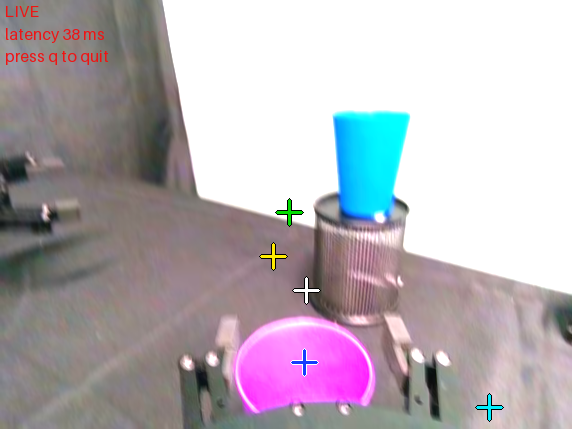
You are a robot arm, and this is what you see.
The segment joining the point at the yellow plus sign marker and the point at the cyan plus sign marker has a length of 10 in.
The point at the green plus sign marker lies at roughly 35 in from the camera.
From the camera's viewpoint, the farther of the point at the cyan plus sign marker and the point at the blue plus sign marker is the point at the cyan plus sign marker.
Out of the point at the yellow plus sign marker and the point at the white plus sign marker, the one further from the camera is the point at the yellow plus sign marker.
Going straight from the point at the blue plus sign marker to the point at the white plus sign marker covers 7 in.
